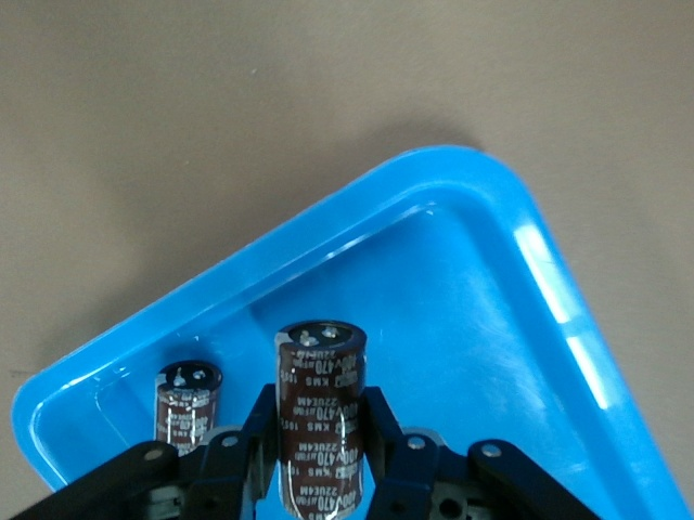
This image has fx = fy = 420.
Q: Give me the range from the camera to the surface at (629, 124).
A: 16.1 cm
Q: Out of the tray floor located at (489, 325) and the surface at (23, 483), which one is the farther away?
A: the surface at (23, 483)
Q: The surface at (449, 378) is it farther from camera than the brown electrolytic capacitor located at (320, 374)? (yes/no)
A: yes
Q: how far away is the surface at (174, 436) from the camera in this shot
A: 19.1 cm
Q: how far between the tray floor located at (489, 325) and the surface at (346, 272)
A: 6.9 cm
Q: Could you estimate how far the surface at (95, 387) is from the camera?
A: 21.3 cm
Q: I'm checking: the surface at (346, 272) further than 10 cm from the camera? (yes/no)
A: yes
